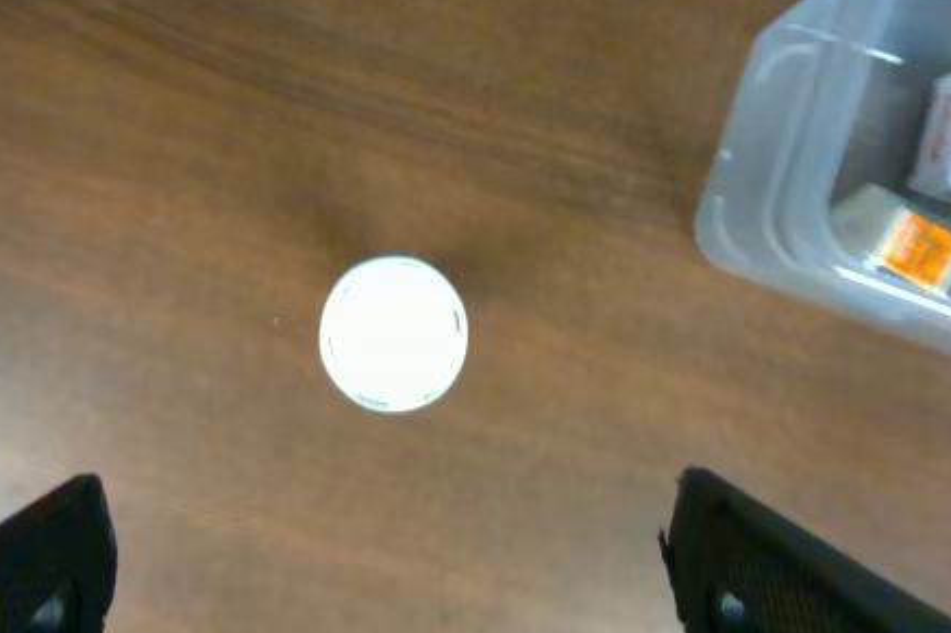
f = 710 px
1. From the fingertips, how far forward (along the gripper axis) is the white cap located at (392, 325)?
7 centimetres
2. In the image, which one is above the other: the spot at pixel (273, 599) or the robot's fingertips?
the robot's fingertips
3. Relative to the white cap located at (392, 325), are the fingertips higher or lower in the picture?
lower
